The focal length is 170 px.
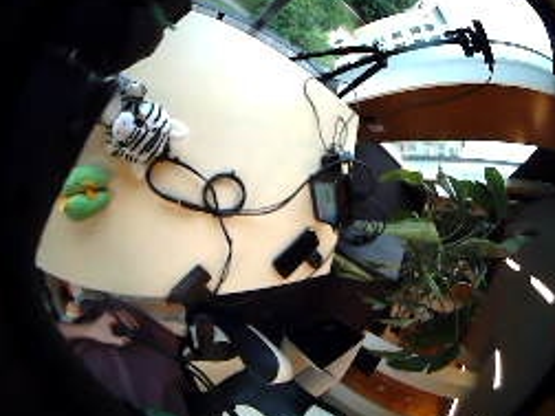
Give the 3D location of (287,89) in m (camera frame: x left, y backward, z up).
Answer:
(-0.016, -0.339, 0.285)

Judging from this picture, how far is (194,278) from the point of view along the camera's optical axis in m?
0.29

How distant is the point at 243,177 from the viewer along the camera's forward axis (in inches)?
12.95

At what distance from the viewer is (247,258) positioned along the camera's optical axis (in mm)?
367

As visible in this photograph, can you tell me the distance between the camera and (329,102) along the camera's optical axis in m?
0.41

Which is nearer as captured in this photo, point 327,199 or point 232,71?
point 232,71

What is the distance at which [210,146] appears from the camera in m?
0.29

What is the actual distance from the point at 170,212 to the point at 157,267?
11.0 centimetres

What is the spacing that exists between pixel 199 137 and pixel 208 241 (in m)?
0.19

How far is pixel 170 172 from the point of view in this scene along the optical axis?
0.854 feet

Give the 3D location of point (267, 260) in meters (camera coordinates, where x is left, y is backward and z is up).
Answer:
(0.025, -0.394, -0.127)

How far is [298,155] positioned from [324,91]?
22.5 centimetres

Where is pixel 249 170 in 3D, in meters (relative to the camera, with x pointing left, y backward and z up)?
(0.057, -0.333, 0.075)

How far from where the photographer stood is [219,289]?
1.066 ft

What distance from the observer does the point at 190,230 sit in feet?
0.96

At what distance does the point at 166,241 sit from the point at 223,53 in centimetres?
38.3

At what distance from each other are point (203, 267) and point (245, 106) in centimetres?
33.4

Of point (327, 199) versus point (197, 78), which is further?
point (327, 199)

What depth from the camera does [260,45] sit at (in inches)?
10.97

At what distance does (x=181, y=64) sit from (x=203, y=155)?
0.19 metres
